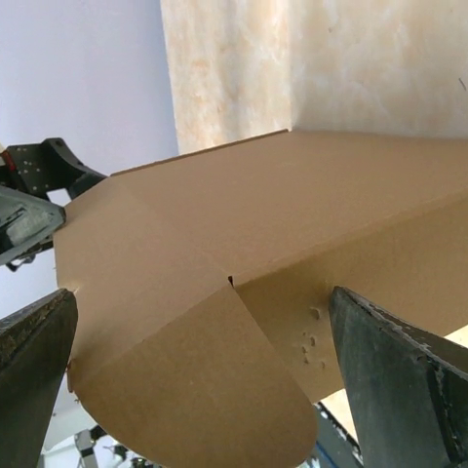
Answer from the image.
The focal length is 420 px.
Input: Distance between end-effector fingertips and the plain brown corrugated cardboard box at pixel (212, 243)?
Output: That's about 2 cm.
